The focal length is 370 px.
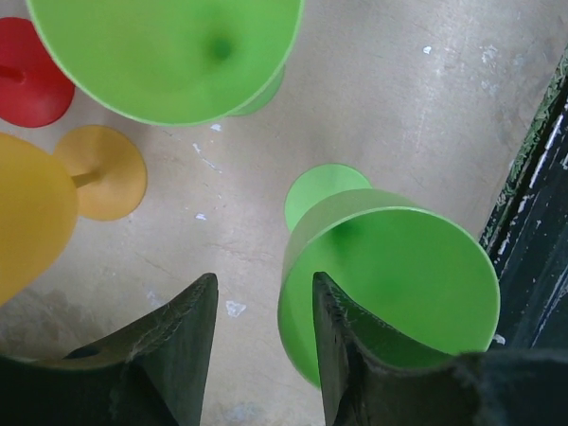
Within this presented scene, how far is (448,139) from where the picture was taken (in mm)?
284

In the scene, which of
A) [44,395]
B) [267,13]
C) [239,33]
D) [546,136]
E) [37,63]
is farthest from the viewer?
[546,136]

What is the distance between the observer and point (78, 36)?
4.85 inches

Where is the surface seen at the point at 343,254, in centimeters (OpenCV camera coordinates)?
(3.6, 2.5, 22.5)

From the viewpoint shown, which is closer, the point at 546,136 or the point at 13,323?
the point at 546,136

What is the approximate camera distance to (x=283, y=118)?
27.9 centimetres

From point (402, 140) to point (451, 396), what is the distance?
26.8 centimetres

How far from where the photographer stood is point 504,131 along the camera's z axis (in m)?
0.283

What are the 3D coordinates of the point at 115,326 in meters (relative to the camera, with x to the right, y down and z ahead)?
(-0.148, 0.099, 0.319)

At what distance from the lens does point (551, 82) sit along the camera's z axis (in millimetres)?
274

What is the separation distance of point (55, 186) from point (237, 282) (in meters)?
0.169

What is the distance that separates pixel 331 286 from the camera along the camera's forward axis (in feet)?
0.408

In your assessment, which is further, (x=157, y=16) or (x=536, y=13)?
(x=536, y=13)

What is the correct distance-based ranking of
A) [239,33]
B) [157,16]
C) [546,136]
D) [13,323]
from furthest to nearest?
[13,323] → [546,136] → [239,33] → [157,16]

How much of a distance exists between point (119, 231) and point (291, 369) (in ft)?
0.632

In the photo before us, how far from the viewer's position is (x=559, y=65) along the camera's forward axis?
10.68 inches

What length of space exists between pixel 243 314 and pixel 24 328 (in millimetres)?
195

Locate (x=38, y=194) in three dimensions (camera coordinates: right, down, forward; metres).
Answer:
(-0.107, -0.008, 0.159)

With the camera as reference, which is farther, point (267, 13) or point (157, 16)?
point (157, 16)

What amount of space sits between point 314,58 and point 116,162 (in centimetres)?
16.8

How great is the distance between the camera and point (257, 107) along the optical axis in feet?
0.900

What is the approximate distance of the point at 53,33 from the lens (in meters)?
0.114

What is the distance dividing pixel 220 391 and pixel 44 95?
0.937 feet
